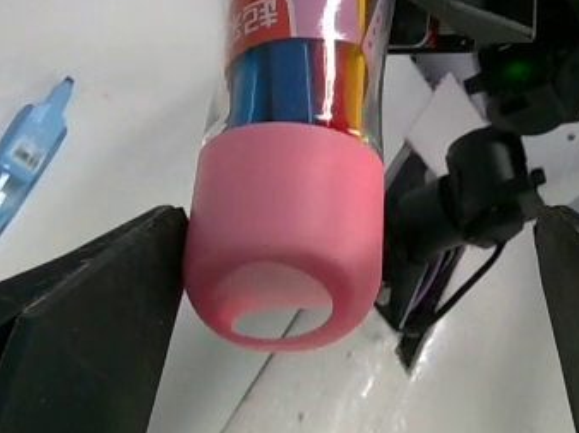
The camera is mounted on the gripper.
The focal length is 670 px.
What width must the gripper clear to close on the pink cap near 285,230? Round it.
roughly 4 centimetres
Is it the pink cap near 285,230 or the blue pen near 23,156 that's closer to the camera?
the pink cap
